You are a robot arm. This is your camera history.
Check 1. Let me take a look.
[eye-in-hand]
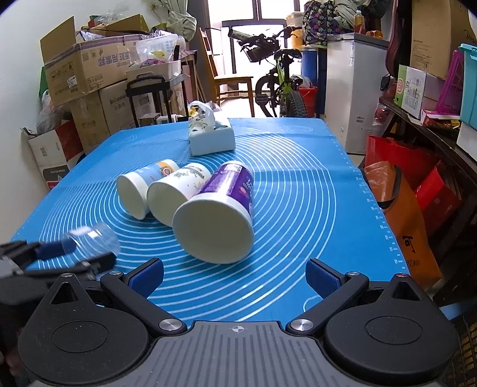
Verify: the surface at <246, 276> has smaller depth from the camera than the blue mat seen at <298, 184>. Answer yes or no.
yes

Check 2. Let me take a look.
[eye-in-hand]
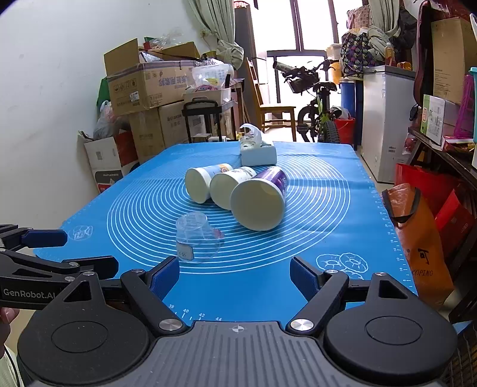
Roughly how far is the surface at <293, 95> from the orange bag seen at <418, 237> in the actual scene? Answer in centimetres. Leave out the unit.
283.0

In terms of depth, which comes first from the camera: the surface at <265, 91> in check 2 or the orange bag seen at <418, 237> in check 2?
orange bag seen at <418, 237> in check 2

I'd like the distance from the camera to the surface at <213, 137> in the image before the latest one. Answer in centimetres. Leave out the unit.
41.4

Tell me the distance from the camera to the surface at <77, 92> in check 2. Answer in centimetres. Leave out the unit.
100.4

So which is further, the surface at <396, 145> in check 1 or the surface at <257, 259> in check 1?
surface at <396, 145> in check 1

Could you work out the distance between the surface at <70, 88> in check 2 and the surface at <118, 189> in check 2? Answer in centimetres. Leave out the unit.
107.8

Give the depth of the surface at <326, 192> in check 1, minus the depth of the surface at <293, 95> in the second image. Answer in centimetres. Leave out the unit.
-245.9

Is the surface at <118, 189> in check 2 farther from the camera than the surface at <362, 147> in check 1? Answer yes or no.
no

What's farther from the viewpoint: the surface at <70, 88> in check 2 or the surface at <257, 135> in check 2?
surface at <70, 88> in check 2

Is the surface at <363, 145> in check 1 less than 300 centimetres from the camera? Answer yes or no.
yes

